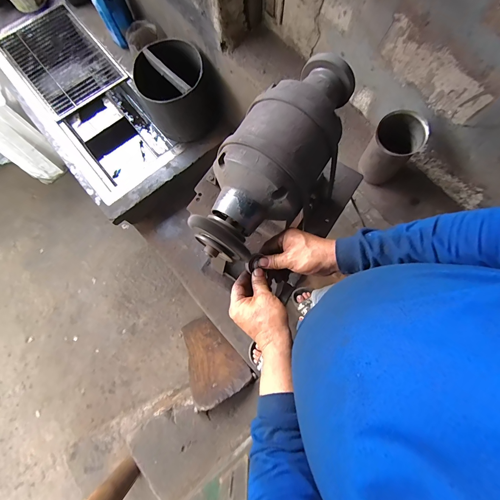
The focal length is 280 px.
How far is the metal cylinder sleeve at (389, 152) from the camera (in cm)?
82.0
